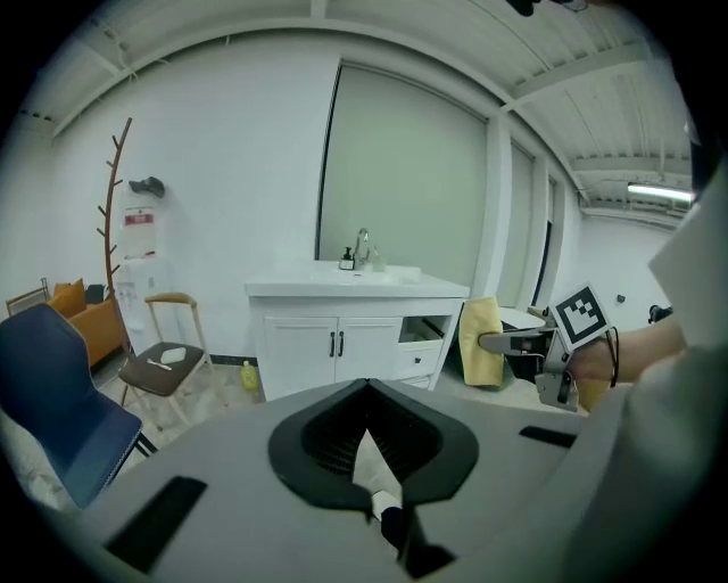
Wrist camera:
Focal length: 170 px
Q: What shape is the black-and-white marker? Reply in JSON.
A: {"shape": "square"}
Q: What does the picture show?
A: A fisheye view of a white room with a sink cabinet, chairs, a coat stand, and a hand-held gripper on the right holding a yellow cloth.
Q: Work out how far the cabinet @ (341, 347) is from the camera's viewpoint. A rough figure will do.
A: 29 inches
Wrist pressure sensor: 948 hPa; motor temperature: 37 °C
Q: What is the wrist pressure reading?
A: 948 hPa
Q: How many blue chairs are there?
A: Just one
